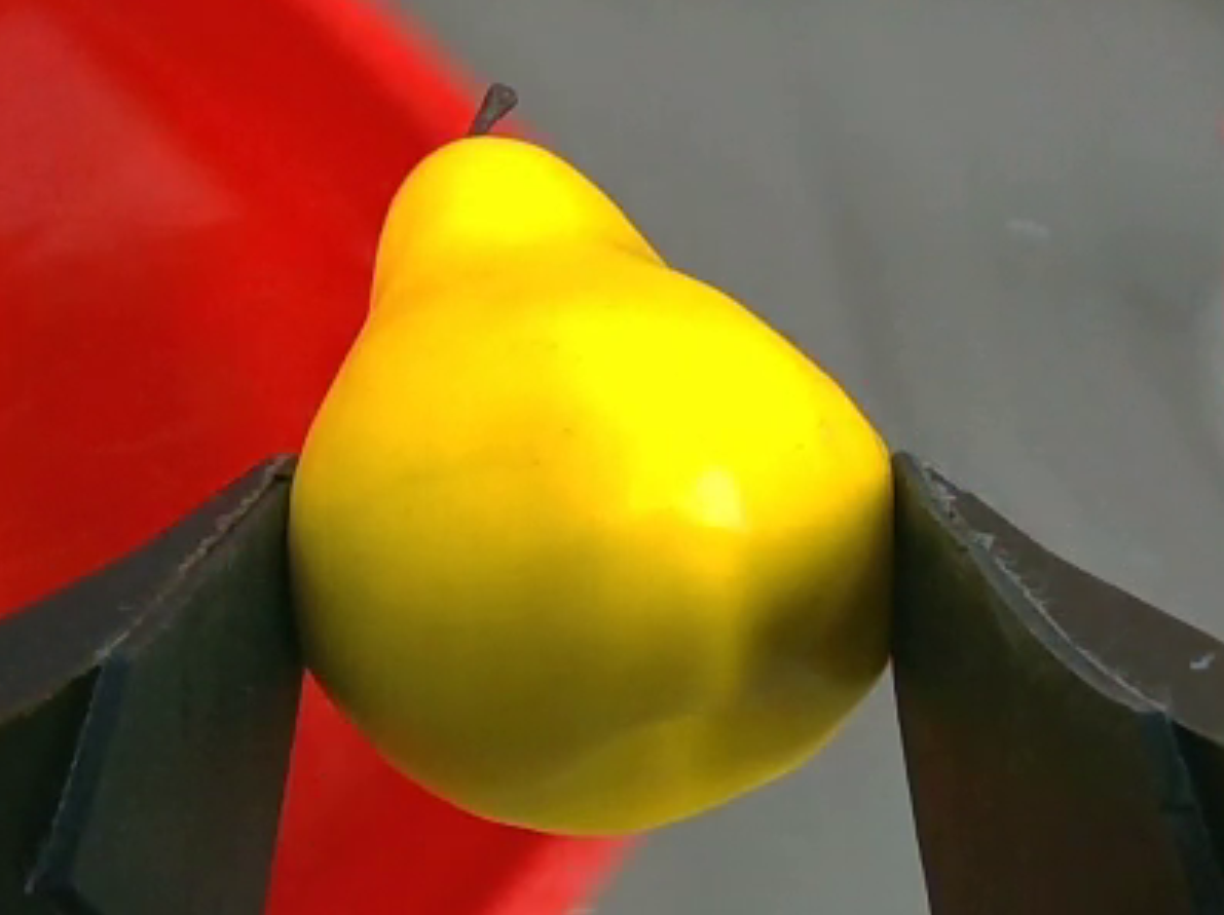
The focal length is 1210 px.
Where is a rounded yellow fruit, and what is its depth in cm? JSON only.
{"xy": [596, 512], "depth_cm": 11.8}
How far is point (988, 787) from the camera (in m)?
0.10
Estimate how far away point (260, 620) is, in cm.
11.9
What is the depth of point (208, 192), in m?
0.31
